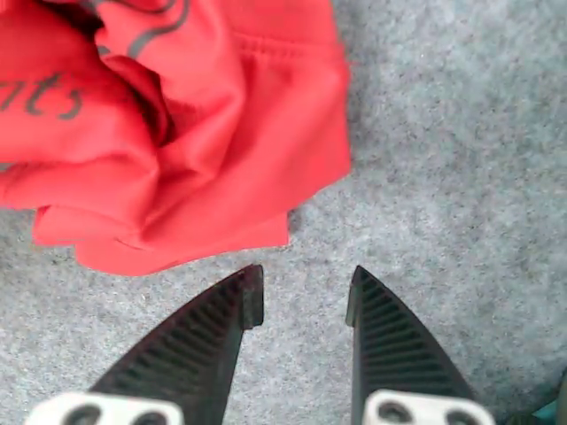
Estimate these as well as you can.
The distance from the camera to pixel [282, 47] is 12.8cm.
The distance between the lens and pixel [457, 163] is 16.4cm.
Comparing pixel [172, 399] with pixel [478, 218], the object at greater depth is pixel [478, 218].
